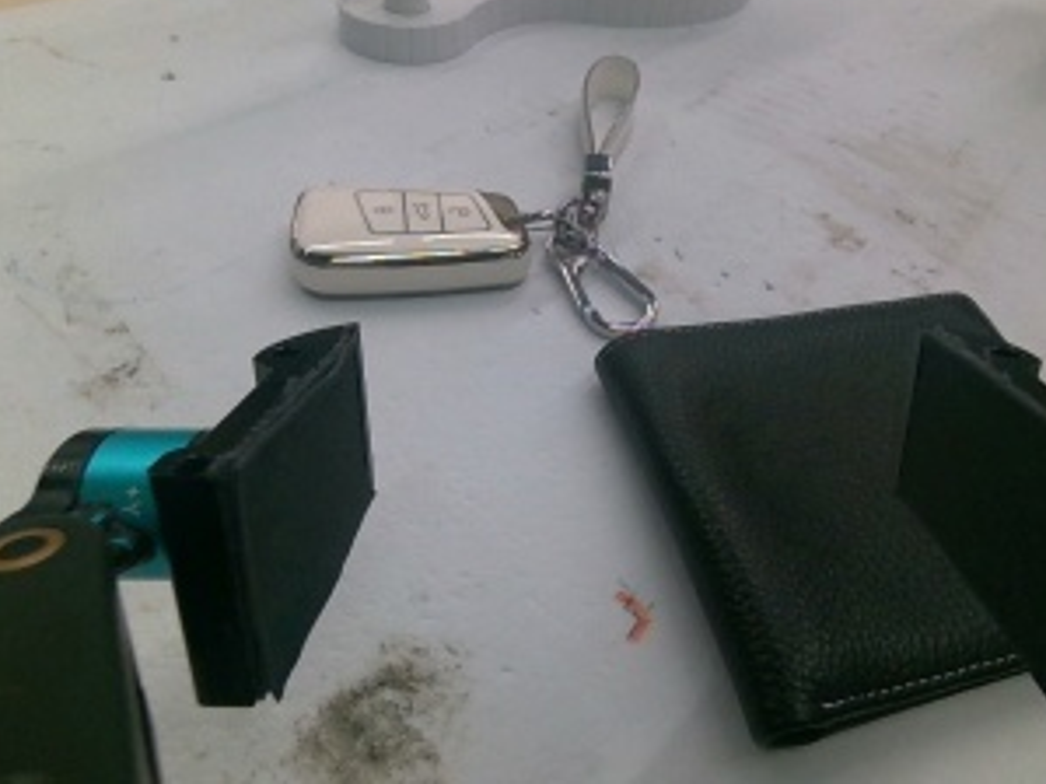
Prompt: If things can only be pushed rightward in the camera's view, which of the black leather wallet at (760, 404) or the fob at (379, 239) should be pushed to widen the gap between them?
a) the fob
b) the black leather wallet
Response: b)

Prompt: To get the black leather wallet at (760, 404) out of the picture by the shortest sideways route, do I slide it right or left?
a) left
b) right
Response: b)

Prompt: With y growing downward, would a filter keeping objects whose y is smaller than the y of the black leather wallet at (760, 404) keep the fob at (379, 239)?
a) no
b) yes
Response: b)

